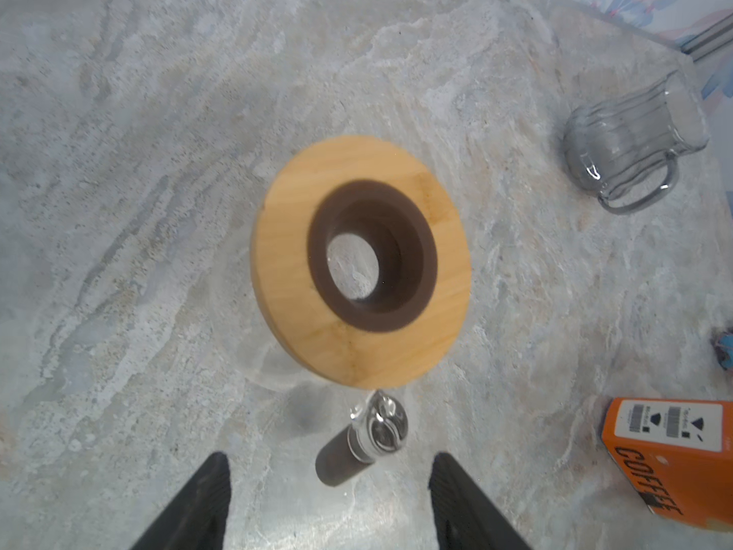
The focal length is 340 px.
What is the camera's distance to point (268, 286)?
0.120 metres

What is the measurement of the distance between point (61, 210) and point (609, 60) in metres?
0.657

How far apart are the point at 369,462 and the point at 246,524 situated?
0.379 feet

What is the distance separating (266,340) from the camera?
0.234m

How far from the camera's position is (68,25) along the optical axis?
20.6 cm

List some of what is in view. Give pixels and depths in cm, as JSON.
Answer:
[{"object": "open orange box", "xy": [698, 464], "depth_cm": 31.4}]

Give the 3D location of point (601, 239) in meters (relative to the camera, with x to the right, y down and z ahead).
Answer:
(0.275, -0.039, 0.432)

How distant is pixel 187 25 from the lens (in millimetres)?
242

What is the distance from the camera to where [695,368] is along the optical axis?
1.568 ft

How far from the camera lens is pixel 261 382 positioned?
228mm

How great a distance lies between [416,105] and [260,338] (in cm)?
25.0

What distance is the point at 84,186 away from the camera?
196 millimetres

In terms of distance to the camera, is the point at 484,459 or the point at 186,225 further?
the point at 484,459

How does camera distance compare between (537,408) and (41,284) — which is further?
(537,408)

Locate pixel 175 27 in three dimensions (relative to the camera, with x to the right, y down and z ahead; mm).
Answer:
(-142, -171, 238)

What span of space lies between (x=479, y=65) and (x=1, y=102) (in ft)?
1.350

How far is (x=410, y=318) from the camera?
0.145 metres

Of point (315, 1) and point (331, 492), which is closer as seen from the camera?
point (331, 492)
